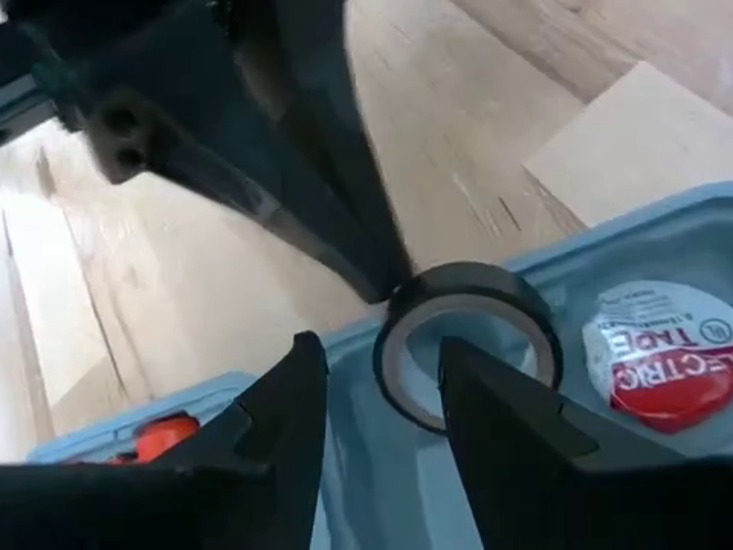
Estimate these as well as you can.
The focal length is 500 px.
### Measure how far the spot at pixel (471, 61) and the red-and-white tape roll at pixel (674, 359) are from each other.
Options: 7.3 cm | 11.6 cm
11.6 cm

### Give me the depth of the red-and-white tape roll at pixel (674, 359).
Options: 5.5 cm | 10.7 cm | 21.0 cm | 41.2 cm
10.7 cm

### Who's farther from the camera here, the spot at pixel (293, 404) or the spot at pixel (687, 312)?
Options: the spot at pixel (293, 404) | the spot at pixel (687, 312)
the spot at pixel (687, 312)

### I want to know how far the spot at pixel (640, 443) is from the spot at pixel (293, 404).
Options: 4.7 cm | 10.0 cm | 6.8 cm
4.7 cm

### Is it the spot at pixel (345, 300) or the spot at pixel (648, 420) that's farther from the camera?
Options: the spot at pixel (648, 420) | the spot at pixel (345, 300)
the spot at pixel (345, 300)

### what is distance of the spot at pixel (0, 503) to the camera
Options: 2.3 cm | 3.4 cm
3.4 cm

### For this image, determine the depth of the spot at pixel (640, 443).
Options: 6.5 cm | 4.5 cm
6.5 cm

